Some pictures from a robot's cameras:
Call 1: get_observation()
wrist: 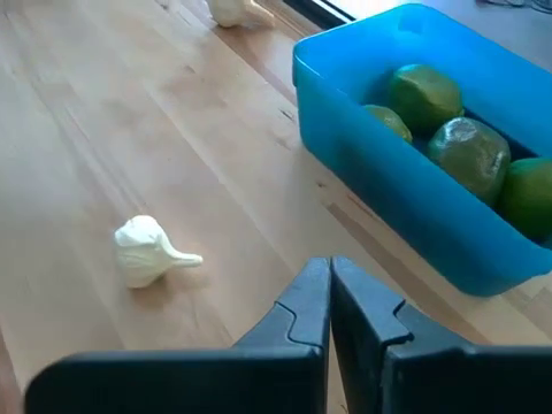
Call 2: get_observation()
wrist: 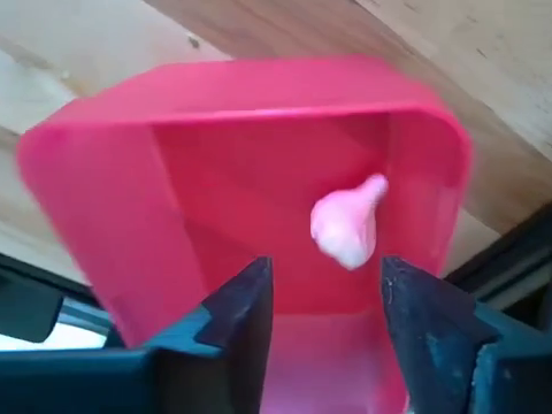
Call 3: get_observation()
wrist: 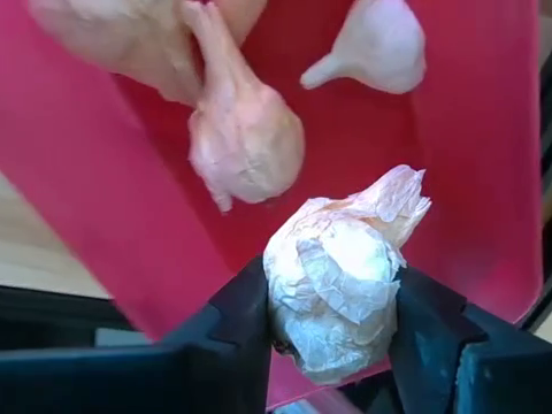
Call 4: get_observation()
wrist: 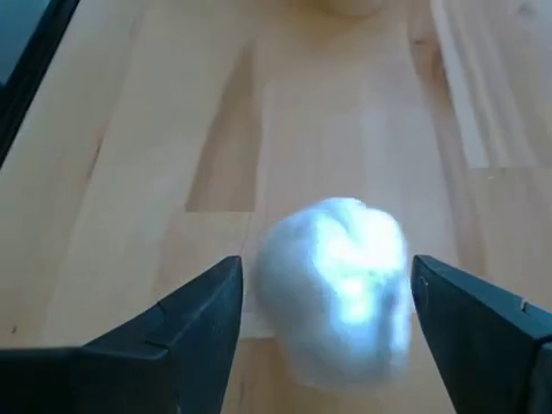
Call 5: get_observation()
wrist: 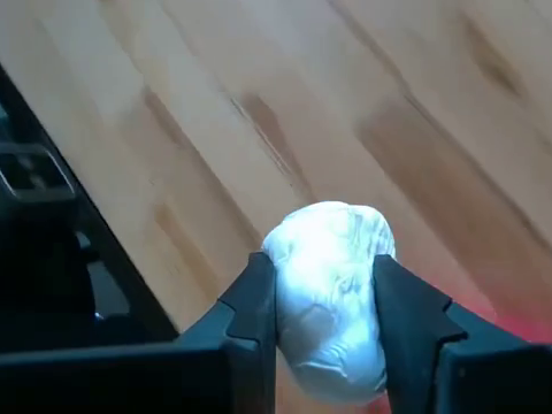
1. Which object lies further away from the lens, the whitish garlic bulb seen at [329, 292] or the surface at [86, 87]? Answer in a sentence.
Between the whitish garlic bulb seen at [329, 292] and the surface at [86, 87], the greater distance from the camera belongs to the surface at [86, 87].
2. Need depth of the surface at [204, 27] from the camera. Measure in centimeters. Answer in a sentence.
The z-distance from the camera to the surface at [204, 27] is 25.3 cm.
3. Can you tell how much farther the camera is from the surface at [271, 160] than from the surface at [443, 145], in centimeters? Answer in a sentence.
In this image, the surface at [271, 160] is behind the surface at [443, 145] by roughly 3.6 cm.
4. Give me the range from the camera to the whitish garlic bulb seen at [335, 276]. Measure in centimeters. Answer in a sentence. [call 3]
From the lens, the whitish garlic bulb seen at [335, 276] is about 8.7 cm away.
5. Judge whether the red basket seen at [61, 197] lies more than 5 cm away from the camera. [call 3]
Yes
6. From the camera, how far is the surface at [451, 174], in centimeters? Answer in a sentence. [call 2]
The image puts the surface at [451, 174] at a depth of 10.1 cm.
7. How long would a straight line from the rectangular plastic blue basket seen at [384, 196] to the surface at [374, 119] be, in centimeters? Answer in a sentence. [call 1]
A straight line from the rectangular plastic blue basket seen at [384, 196] to the surface at [374, 119] would be 4.8 cm long.
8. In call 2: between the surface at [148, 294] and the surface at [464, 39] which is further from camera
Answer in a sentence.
Of the surface at [148, 294] and the surface at [464, 39], the more distant from the viewpoint is the surface at [148, 294].
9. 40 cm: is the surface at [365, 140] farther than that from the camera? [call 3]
No
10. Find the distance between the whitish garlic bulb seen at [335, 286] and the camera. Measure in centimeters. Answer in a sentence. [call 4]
The camera is separated from the whitish garlic bulb seen at [335, 286] by 9.6 cm.
